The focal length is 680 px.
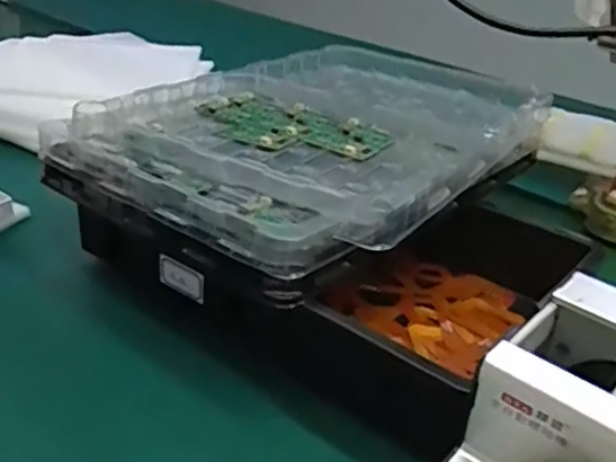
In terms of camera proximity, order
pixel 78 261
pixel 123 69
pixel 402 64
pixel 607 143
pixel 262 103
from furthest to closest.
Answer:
pixel 123 69 > pixel 402 64 > pixel 607 143 > pixel 262 103 > pixel 78 261

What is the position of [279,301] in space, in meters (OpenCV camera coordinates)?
(-0.020, 0.050, 0.485)

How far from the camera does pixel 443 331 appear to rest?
0.605 meters

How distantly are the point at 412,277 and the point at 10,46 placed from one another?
3.362 ft

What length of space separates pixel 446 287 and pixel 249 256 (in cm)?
27.5

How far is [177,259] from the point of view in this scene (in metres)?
0.584

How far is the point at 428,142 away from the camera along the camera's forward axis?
65.1 cm

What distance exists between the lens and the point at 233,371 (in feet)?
1.953

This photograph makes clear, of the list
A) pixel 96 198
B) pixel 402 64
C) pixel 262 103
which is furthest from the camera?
pixel 402 64

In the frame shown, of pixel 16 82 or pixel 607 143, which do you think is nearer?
pixel 607 143

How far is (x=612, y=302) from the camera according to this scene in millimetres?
407

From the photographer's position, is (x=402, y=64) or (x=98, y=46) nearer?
(x=402, y=64)

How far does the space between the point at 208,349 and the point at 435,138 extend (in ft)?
0.956

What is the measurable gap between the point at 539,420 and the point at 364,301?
31.0 cm

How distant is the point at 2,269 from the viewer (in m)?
0.672

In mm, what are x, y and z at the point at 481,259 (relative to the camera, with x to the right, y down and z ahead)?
(187, 31, 735)

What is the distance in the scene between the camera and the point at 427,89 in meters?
0.879

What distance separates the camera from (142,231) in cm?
58.3

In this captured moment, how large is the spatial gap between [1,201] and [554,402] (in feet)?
2.045

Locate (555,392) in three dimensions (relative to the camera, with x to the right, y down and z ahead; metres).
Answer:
(0.124, 0.081, 0.341)

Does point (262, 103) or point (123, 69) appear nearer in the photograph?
point (262, 103)

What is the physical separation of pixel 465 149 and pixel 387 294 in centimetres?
15.6

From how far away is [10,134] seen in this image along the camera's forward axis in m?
1.038
